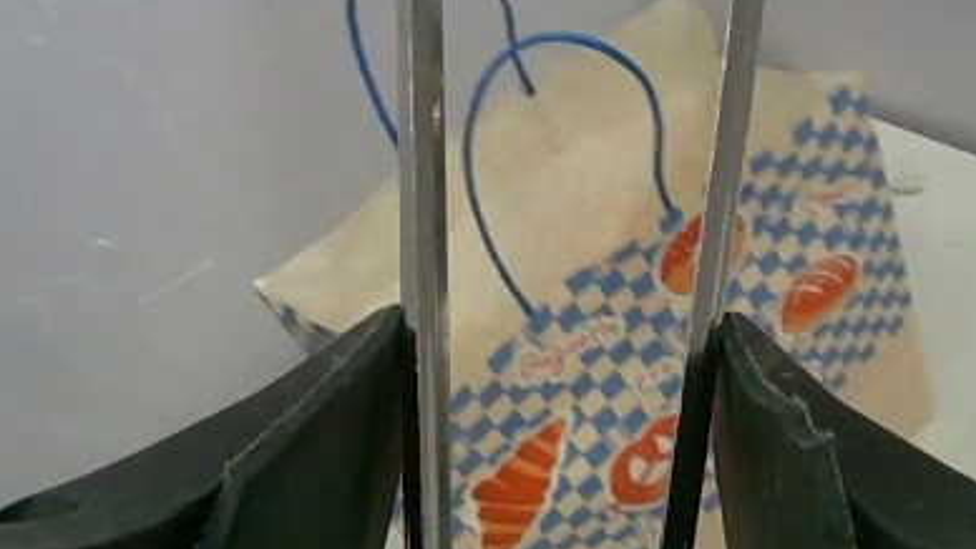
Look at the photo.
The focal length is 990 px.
How far are the pincers' tips from the bag at <569, 515>, in cm? Leave out the unit.
Answer: 32.9
